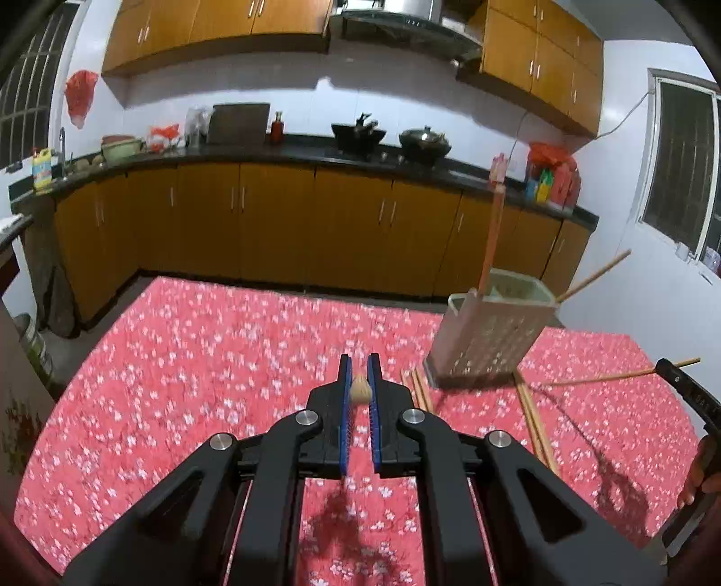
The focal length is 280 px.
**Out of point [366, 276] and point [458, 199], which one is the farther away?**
point [366, 276]

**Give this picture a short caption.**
Kitchen table with chopsticks and a holder

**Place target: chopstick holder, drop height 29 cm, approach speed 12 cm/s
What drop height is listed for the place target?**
The listed drop height is 29 cm.

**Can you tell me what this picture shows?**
A gripper reaches over a table with a pink floral cloth, where wooden sticks lie around and inside a tilted plastic holder, with curved brown kitchen cabinets and a dark counter behind.

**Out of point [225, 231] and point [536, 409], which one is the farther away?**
point [225, 231]

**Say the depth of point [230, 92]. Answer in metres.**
roughly 1.37 meters

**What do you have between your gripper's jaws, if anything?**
The light-coloured tip of what looks like a wooden stick is between my jaws.

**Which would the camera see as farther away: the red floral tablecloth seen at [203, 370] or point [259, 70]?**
point [259, 70]

